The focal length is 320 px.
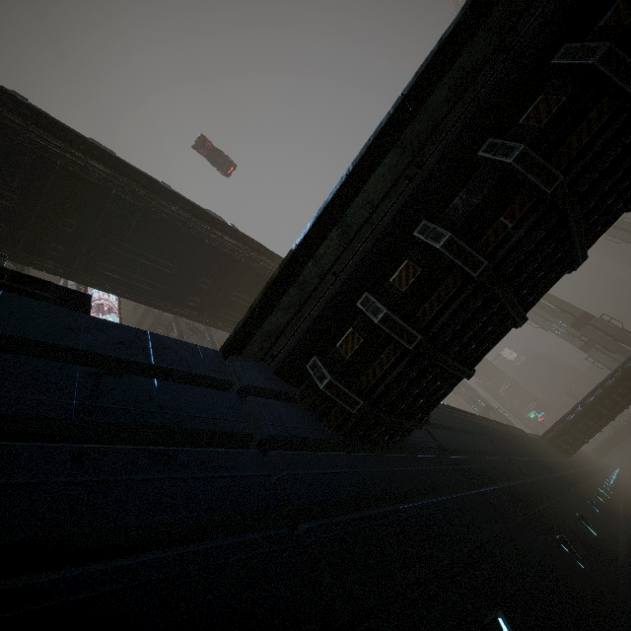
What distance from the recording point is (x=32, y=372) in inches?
110

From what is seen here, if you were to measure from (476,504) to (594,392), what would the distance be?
90.3 ft

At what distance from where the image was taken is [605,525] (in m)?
14.6

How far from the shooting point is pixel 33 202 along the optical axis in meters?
11.7

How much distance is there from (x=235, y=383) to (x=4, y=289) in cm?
328

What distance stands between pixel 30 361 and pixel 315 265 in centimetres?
378

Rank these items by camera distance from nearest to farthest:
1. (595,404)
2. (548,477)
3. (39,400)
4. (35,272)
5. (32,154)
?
(39,400), (32,154), (548,477), (595,404), (35,272)

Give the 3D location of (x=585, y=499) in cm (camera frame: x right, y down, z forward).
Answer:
(1432, 976, 1675)

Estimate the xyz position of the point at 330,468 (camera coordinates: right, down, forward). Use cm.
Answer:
(21, 214, 439)

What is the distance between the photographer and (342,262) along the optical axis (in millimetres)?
5586

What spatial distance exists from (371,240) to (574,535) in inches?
474

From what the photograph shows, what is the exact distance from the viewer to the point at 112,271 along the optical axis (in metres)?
14.3

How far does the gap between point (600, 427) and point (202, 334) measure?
3270cm

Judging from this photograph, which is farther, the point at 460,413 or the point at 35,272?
the point at 35,272

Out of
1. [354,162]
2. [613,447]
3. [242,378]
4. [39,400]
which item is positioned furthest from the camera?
[613,447]

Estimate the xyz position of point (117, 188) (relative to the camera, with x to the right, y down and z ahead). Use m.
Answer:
(-7.93, -5.08, 12.66)

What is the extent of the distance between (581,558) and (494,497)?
3.47m

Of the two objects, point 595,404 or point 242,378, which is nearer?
point 242,378

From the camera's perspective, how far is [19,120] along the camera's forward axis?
10.7 m

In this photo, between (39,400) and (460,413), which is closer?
(39,400)

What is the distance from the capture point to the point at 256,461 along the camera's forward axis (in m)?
3.61

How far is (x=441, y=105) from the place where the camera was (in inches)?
187

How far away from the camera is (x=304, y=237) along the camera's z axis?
4.81 metres
